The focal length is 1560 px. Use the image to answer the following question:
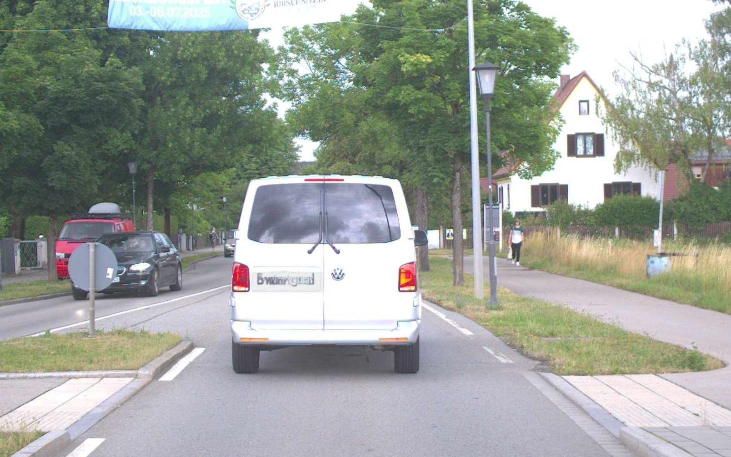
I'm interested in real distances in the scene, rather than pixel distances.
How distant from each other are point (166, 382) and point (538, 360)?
14.6 ft

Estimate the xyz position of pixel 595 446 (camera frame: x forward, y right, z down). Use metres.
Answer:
(10.63, 1.57, 1.48)

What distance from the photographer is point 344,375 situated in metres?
15.4

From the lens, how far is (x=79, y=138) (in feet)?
127

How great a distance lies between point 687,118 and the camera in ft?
253

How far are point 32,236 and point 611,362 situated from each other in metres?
46.7

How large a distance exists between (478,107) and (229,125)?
25.0 metres

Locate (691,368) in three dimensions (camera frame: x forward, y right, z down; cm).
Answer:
(1541, 322, 137)

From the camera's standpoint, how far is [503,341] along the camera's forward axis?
20059mm

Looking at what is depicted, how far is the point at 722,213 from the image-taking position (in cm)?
7856

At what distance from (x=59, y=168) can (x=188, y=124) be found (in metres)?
19.4

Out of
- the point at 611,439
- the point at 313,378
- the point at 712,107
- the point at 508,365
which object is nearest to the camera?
the point at 611,439

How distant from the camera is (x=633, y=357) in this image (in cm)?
1709

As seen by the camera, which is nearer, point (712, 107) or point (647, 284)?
point (647, 284)

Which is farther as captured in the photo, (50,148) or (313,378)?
(50,148)

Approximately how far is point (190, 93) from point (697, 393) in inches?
1819

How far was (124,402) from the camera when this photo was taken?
1288cm

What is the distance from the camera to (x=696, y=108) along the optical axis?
79.6 m

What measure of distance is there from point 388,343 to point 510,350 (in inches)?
183

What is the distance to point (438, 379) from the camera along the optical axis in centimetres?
1520

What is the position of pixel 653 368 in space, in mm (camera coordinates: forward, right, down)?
(15553, 2872, 1381)

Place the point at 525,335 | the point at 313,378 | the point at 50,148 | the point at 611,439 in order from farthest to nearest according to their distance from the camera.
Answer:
the point at 50,148, the point at 525,335, the point at 313,378, the point at 611,439

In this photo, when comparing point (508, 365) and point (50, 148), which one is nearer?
point (508, 365)
